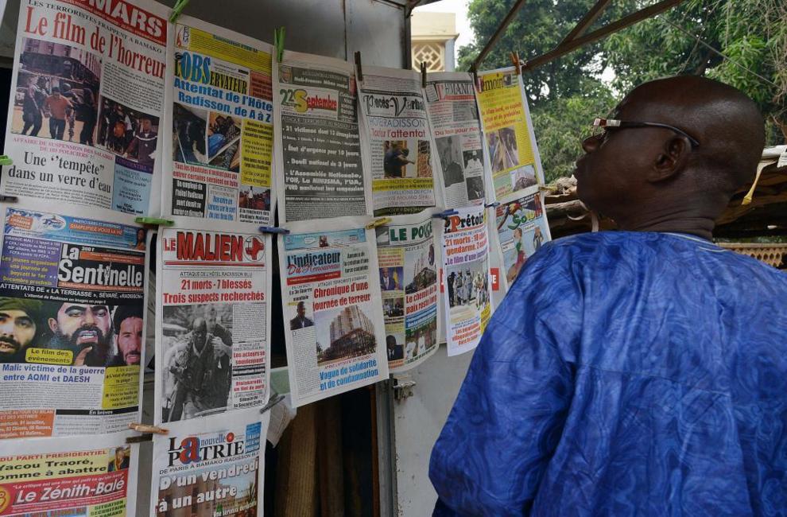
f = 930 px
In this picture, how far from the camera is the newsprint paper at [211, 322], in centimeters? Around 173.9 cm.
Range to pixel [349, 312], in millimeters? It's about 1981 mm away.
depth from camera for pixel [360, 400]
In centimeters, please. That's 242.7 cm.
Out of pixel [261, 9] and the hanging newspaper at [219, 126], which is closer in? The hanging newspaper at [219, 126] is nearer the lens.
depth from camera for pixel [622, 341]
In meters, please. I'd estimate 1.252 m.
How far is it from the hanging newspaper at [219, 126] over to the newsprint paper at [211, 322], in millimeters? They're about 378 mm apart.
